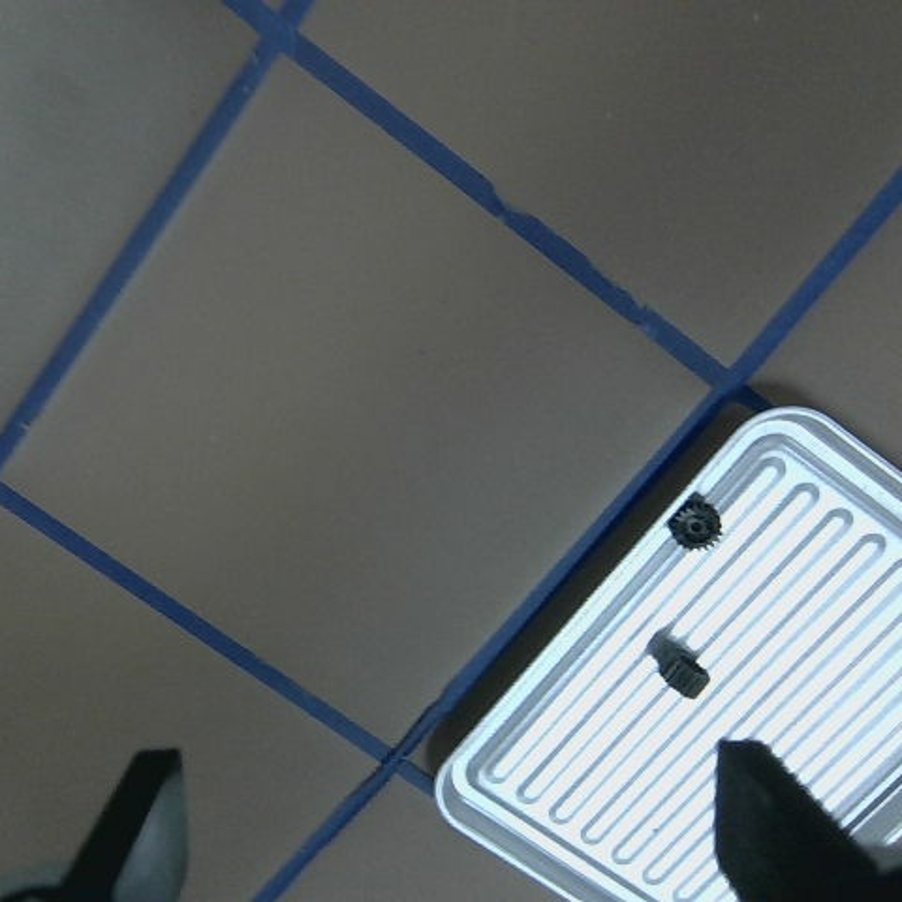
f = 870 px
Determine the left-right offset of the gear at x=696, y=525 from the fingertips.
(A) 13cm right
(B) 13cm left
(A)
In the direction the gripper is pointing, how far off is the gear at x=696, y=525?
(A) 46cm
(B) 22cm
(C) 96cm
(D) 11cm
(B)
